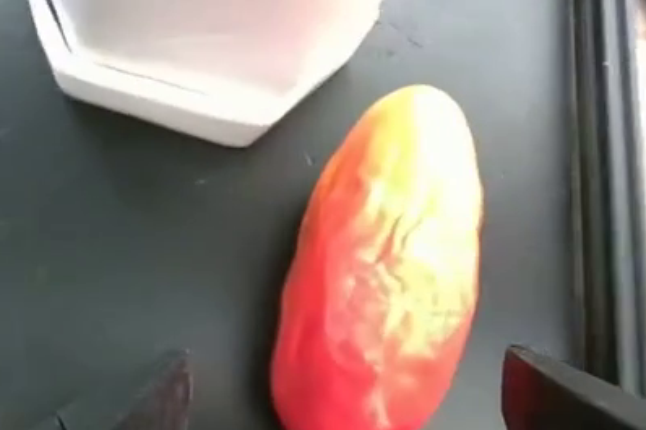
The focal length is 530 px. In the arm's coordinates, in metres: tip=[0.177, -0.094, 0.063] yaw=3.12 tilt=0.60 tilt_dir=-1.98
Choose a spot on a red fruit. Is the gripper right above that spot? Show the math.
Red fruit: pixel (380, 283)
Where the gripper would land: (314, 376)
Offset right in the image ≈ 0.015 m
Offset up in the image ≈ 0.024 m
Image right, in the arm's axes = (cos(yaw), sin(yaw)) = (cos(3.12), sin(3.12)) = (-1.000, 0.022)
Image up, in the arm's axes = (-sin(yaw), cos(yaw)) = (-0.022, -1.000)
Move = offset right × image right + offset up × image up = 0.015 × (-1.000, 0.022) + 0.024 × (-0.022, -1.000) = (-0.016, -0.024) m
Target = tip + move = (0.177, -0.094) + (-0.016, -0.024) = (0.161, -0.118) m
Distance to move = √((-0.016)² + (-0.024)²) = 0.029 m
Lined up (within 0.02 m)? 0.029 ≥ 0.02, so no
